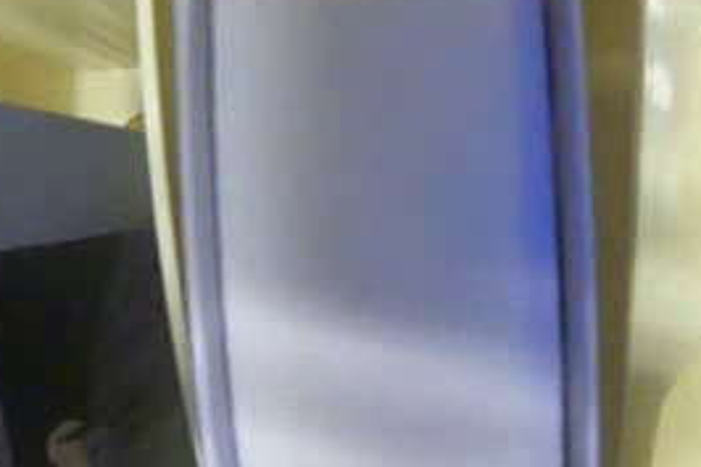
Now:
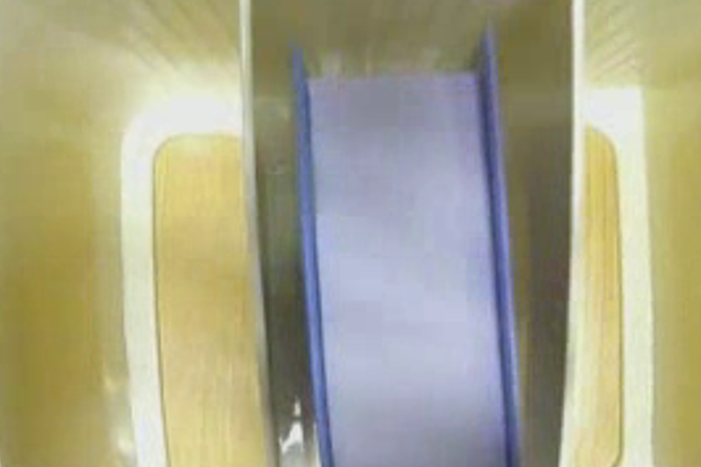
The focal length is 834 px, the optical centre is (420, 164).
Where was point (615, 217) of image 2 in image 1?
hidden
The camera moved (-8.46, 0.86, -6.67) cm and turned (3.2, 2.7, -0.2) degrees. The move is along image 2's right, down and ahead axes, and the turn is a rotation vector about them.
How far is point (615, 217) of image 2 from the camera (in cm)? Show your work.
Same point in image 1: hidden, so can't triangulate
Depth by eye ≈ 36.0 cm
